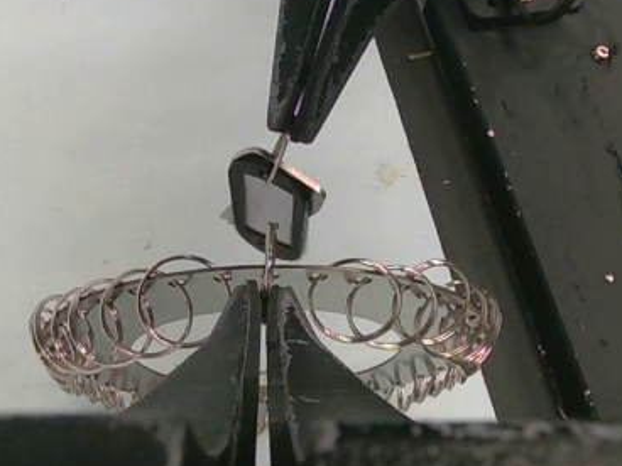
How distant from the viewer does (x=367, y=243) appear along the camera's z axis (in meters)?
0.312

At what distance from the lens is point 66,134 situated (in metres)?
0.319

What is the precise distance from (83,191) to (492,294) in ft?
0.652

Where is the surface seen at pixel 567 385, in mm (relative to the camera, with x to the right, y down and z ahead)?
(113, 67, 298)

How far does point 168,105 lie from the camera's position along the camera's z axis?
33.1cm

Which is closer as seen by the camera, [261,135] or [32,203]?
[32,203]

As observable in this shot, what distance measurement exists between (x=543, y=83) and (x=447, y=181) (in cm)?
7.7

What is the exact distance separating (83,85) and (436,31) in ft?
0.645

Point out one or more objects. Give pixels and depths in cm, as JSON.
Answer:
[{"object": "black-rimmed key tag", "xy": [269, 210], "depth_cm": 14.6}]

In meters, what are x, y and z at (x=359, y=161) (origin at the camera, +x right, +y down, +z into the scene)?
(0.023, -0.036, 0.330)

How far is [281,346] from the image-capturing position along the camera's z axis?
0.107m

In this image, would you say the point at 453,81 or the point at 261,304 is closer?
the point at 261,304

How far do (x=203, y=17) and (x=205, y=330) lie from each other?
0.575ft

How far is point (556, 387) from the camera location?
30.1 centimetres

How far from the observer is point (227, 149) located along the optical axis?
324 millimetres

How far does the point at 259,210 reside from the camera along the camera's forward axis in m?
0.148

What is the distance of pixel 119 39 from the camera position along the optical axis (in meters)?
0.345
